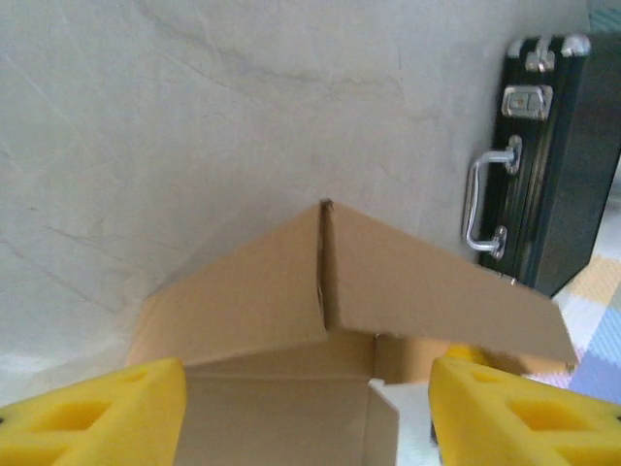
Checking alignment with the black case located at (x=548, y=206): does the arm go left or right?
=> right
For a student exercise: find the displacement, in the gripper frame, from the fingertips to the cardboard located at (x=337, y=300). Measure in mm.
=> 7 to the right, 17 up, 9 forward
how far in front of the tool tip is the metal handle located at (x=509, y=155), along the approach
Measure in mm. Number only.
=> 286
How far does the hand have to reach forward to get level with the black case located at (x=548, y=206)? Measure in mm. Number only.
=> 269
For the metal handle located at (x=509, y=155), what's the left/right correction for the gripper? Measure in mm.
=> 194 to the right
